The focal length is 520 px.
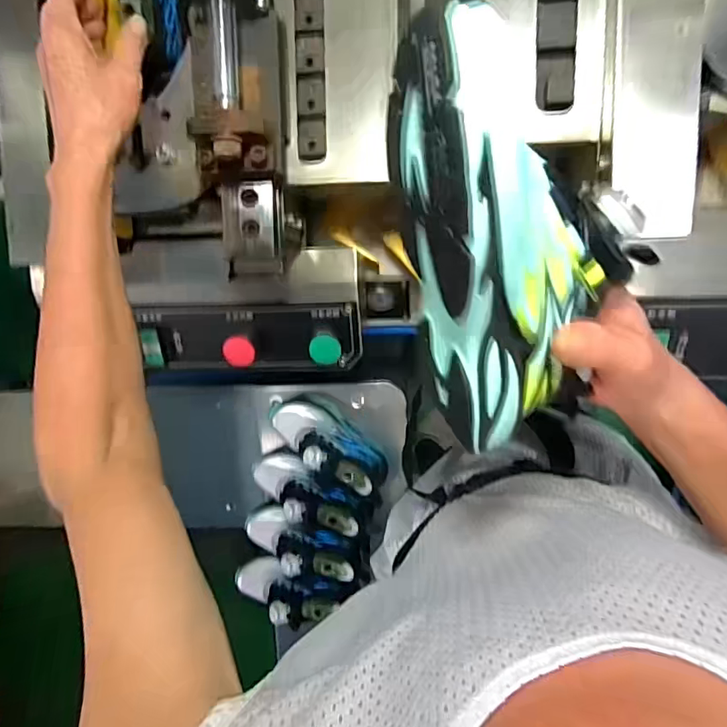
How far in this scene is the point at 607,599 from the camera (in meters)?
0.27

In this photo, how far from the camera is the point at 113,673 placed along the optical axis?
0.890 feet

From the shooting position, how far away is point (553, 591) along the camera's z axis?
29.3cm

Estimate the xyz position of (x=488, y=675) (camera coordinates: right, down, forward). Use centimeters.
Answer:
(5.8, 14.5, 24.1)

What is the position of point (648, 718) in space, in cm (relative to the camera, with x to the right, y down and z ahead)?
(11.1, 13.8, 20.2)

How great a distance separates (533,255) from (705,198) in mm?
345

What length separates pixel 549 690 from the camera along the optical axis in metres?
0.23

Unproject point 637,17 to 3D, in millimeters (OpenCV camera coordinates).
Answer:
(191, -242, 363)

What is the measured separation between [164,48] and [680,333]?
1.985 ft

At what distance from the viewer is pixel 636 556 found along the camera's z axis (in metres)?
0.30

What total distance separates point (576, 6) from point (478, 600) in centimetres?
42.7

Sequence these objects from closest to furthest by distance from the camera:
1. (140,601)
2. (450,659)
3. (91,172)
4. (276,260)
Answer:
(450,659) < (140,601) < (91,172) < (276,260)

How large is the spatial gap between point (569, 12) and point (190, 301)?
1.667 feet

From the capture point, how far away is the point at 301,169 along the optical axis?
1.724 feet

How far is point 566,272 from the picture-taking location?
0.26 metres

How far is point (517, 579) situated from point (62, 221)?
40.4 cm

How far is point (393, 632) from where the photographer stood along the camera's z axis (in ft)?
1.05

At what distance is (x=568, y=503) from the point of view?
0.43 m

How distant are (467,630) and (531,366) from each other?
14.9cm

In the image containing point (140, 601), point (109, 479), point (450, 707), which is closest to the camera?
point (450, 707)

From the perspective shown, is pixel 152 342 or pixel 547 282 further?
pixel 152 342

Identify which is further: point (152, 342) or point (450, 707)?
point (152, 342)

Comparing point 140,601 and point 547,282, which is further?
point 140,601
